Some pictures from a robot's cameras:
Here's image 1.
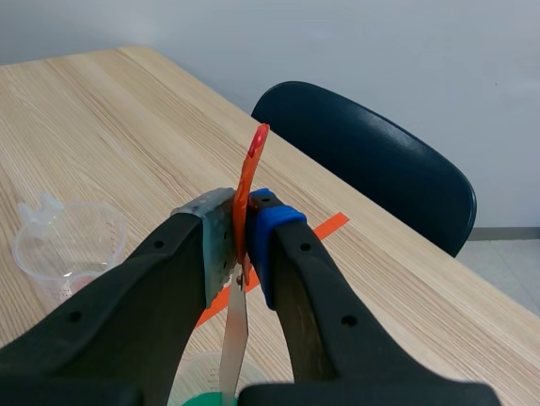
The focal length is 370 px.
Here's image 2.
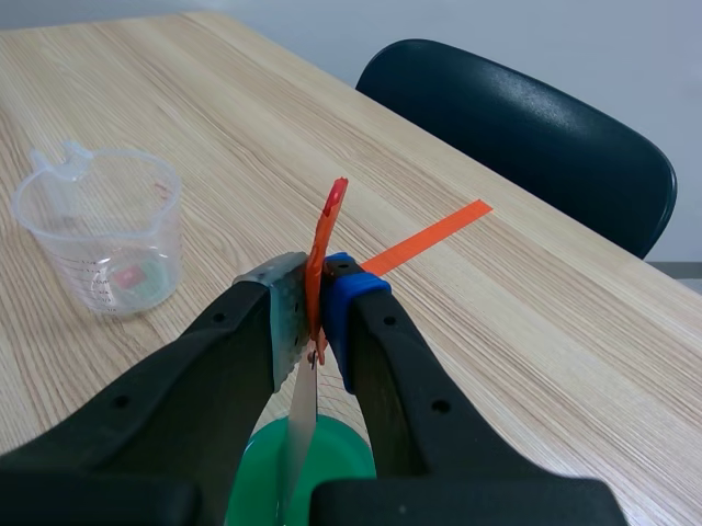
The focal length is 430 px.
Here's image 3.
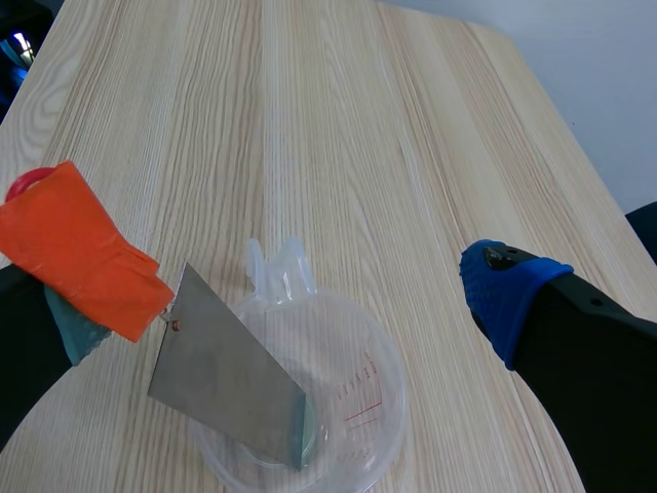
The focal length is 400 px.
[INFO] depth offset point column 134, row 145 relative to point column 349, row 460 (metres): 0.154
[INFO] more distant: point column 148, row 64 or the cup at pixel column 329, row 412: point column 148, row 64
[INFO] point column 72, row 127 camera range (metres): 0.325
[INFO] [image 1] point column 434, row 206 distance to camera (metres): 0.546
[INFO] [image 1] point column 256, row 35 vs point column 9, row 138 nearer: point column 9, row 138
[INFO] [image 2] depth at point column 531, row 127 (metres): 0.518
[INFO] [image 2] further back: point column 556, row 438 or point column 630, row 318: point column 630, row 318
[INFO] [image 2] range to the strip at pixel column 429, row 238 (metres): 0.405
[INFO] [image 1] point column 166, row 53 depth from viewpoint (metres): 0.880
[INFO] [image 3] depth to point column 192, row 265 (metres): 0.284
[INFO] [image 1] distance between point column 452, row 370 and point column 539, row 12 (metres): 0.994
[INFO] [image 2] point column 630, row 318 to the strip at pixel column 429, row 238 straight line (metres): 0.185
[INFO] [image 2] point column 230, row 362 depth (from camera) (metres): 0.084
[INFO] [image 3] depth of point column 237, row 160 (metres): 0.348
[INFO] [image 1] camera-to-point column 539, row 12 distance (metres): 0.919
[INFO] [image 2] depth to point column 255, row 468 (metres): 0.214
